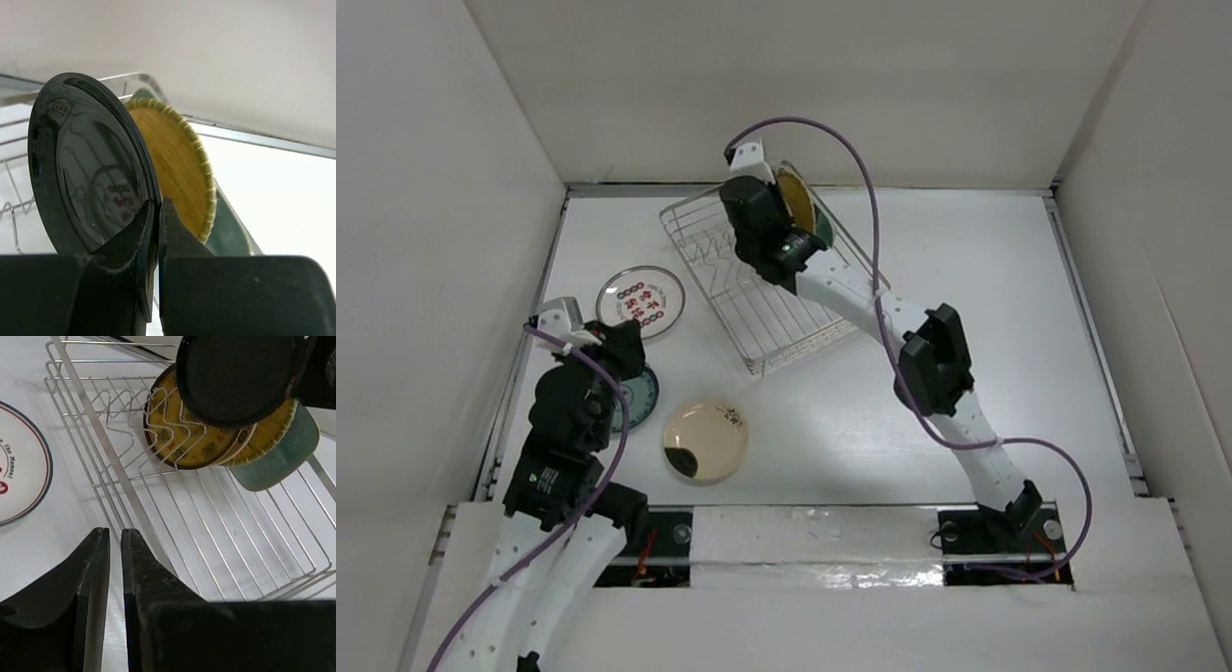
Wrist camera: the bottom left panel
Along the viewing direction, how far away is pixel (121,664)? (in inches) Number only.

15.6

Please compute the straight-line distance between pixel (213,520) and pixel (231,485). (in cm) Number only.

8.3

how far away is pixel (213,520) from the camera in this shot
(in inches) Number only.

22.1

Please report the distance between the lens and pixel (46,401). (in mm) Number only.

515

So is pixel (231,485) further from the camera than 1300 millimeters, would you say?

No.

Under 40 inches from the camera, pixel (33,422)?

Yes.

